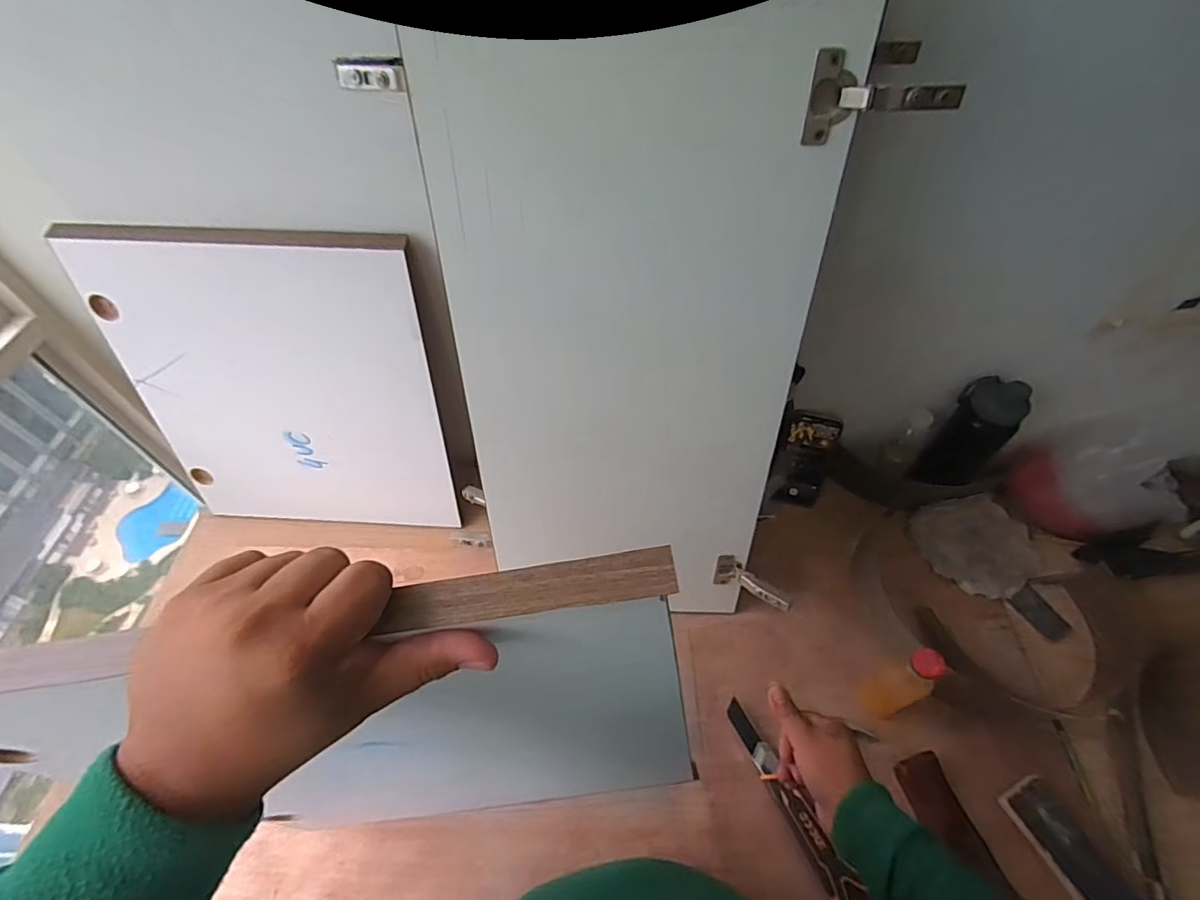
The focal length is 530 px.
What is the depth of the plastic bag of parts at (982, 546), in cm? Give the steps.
Endpoints: (921, 507), (1020, 590)
Physical size ≈ 21.1 cm
Apparent size = √((1020 − 921)² + (590 − 507)²) = 129 px
Distance from the camera = focal length × physical size ÷ apparent size = 530 × 21.1 ÷ 129 = 86.7 cm
